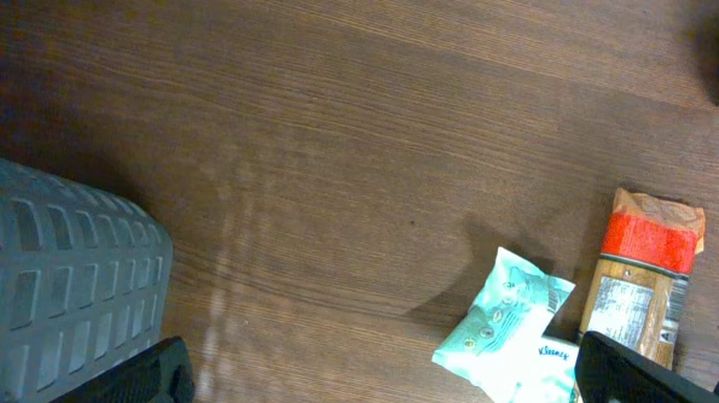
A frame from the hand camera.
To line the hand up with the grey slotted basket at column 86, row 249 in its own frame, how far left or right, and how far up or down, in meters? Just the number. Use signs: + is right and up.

[-0.174, -0.043]

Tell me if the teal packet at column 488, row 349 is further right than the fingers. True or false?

true

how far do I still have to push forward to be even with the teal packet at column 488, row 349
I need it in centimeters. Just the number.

18.2

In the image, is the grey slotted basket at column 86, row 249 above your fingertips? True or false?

true

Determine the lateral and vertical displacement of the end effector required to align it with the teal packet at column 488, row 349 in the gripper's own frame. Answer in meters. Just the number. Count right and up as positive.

[0.088, -0.177]

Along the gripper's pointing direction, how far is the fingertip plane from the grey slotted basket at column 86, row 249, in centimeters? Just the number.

12.3

